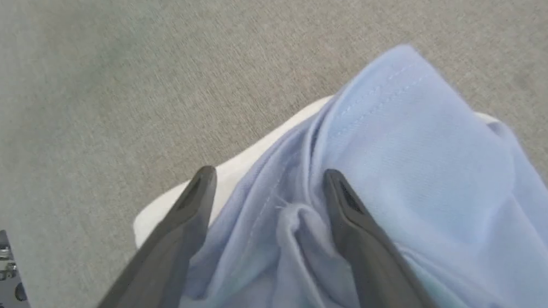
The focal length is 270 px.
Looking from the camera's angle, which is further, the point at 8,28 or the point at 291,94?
the point at 8,28

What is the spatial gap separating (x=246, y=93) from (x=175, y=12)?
8.5 cm

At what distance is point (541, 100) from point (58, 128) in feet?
0.975

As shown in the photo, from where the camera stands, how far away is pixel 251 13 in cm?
18.0

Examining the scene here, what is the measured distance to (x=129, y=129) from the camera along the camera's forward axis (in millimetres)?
164

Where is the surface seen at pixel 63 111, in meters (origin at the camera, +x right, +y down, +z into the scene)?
(-0.143, -0.029, 0.172)

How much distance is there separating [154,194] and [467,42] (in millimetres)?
210

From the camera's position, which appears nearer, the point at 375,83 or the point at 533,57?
the point at 375,83

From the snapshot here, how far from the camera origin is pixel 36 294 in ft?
0.489

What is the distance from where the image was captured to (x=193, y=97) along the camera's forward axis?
0.540 feet

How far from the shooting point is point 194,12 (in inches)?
7.18

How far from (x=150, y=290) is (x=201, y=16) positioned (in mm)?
176

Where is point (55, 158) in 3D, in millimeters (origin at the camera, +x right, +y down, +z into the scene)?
(-143, 3, 166)

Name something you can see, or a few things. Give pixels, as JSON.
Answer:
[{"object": "blue garment", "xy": [417, 162]}]

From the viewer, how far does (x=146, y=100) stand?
0.167 meters

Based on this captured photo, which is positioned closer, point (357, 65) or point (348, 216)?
point (348, 216)

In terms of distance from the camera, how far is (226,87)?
0.165 metres

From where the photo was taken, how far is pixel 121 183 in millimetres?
156
